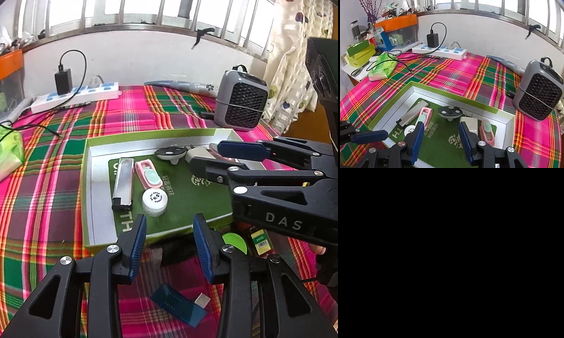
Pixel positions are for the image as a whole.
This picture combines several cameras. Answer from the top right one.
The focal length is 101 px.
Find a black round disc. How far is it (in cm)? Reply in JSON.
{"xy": [450, 112], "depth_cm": 18.3}
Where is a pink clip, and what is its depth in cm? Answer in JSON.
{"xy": [425, 115], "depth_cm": 18.4}
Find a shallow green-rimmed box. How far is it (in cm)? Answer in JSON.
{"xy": [505, 120], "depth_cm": 16.9}
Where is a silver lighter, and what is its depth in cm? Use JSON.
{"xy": [412, 114], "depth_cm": 19.5}
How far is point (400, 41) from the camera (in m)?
0.51
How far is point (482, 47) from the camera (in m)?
0.48
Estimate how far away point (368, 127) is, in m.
0.15
